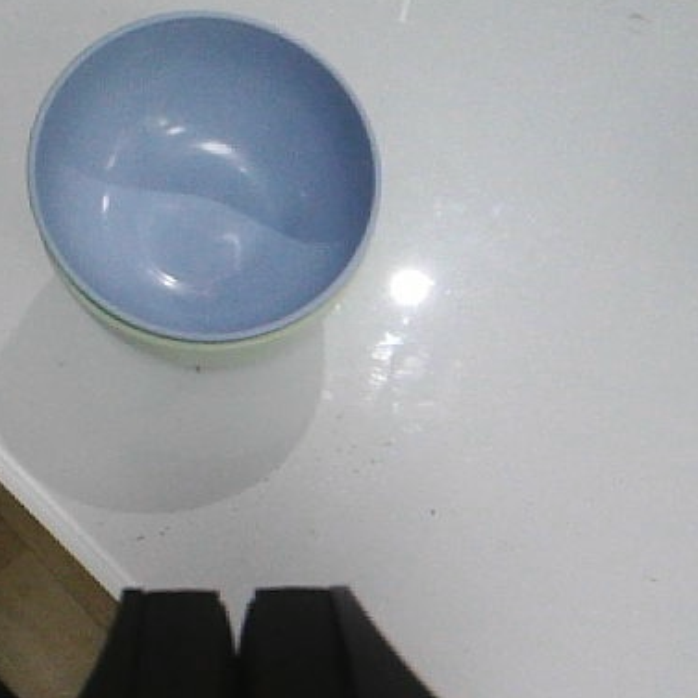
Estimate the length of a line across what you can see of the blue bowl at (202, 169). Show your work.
Actual span ≈ 13.5 cm
Edge pixels: (28, 160), (374, 195)
Span in pixels = √((374 − 28)² + (195 − 160)²) = 348 px
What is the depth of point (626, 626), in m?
0.359
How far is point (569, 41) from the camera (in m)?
0.474
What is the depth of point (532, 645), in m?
0.356
